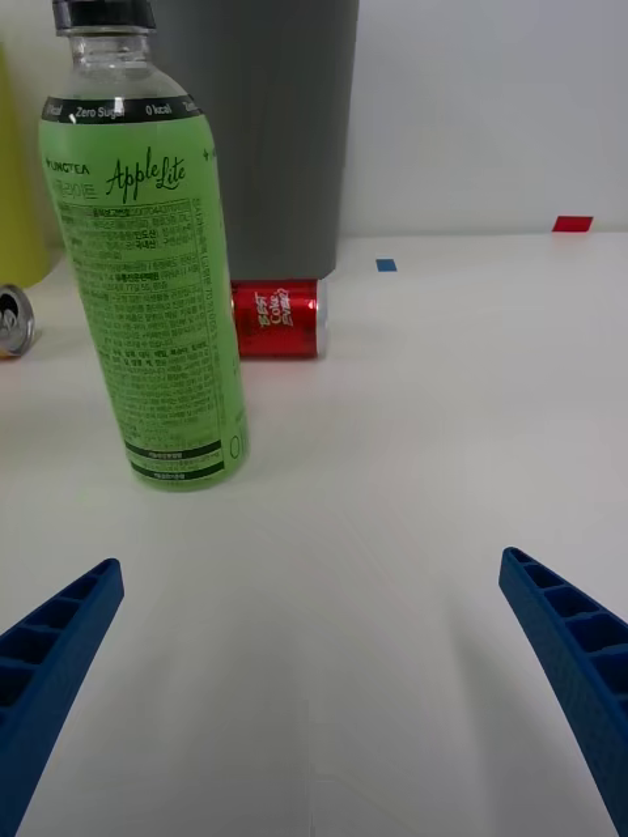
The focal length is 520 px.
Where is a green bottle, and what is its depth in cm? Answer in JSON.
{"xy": [131, 178], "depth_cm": 17.1}
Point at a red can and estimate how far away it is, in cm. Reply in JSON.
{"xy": [295, 318], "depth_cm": 33.9}
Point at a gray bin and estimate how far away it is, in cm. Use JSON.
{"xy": [275, 97], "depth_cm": 37.9}
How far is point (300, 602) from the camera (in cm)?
20.5
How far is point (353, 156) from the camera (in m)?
0.56
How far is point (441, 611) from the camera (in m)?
0.20
